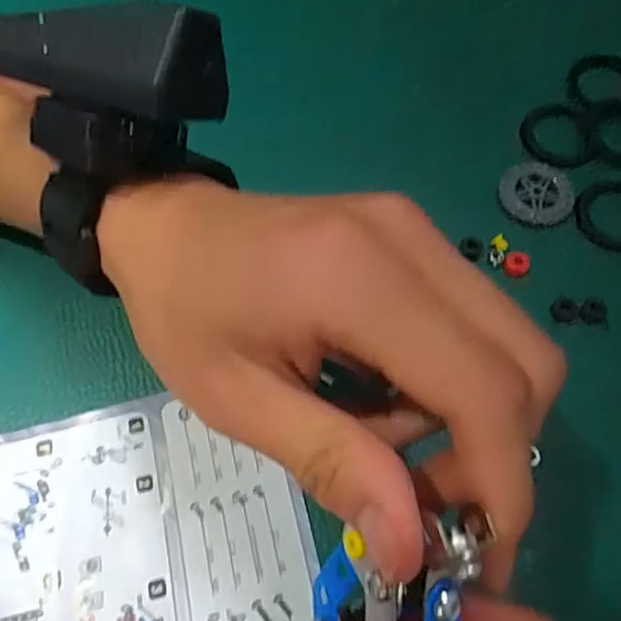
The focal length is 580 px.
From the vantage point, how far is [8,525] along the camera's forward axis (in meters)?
0.209

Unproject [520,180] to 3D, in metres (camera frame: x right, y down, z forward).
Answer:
(0.098, -0.061, 0.272)

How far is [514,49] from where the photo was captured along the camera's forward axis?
65.3cm

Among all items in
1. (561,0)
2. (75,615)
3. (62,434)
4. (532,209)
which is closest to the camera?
(75,615)

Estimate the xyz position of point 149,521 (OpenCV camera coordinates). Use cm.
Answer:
(-5.9, 7.7, 21.0)

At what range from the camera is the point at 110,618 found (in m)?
0.194

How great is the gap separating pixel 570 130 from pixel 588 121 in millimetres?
12

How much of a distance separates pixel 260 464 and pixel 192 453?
0.088 feet

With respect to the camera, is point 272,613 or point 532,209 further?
point 532,209

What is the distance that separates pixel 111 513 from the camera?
21.1 cm

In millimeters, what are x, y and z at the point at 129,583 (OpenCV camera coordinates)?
(-63, 94, 200)

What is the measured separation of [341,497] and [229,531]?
0.322 feet

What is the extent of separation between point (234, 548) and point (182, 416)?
0.052m

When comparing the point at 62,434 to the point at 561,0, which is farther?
the point at 561,0

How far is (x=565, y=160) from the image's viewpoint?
0.916 ft

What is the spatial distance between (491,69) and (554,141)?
451 millimetres

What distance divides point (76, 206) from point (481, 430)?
13.9 centimetres

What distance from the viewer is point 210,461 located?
21.8 cm

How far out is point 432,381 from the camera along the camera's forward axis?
4.70 inches

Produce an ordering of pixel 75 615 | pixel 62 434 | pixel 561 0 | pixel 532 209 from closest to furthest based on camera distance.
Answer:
1. pixel 75 615
2. pixel 62 434
3. pixel 532 209
4. pixel 561 0

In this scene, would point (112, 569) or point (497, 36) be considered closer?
point (112, 569)

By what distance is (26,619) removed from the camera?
195 millimetres

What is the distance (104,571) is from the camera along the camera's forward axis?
20.2cm
